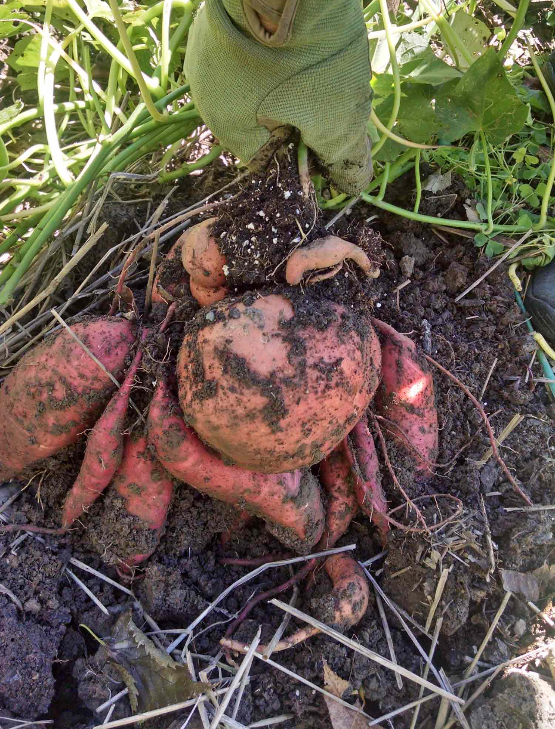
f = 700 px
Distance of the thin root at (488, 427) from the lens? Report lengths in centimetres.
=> 51.4 cm.
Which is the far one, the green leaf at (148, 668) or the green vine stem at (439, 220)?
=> The green vine stem.
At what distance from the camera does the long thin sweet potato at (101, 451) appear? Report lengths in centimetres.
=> 47.3 cm.
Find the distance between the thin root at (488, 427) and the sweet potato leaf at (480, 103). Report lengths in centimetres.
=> 23.1 cm.
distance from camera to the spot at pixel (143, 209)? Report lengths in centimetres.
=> 58.7 cm.
